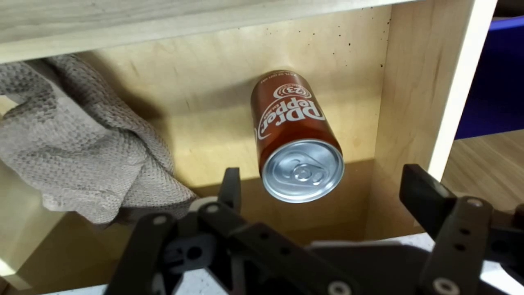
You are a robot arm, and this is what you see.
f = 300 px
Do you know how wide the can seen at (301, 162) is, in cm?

To grasp the can seen at (301, 162), the gripper must open about 5.1 cm.

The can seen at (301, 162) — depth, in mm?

In camera coordinates, the can seen at (301, 162) has a depth of 192 mm.

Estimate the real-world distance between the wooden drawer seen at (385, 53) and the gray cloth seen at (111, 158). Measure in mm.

The straight-line distance between the wooden drawer seen at (385, 53) and the gray cloth seen at (111, 158) is 250 mm.

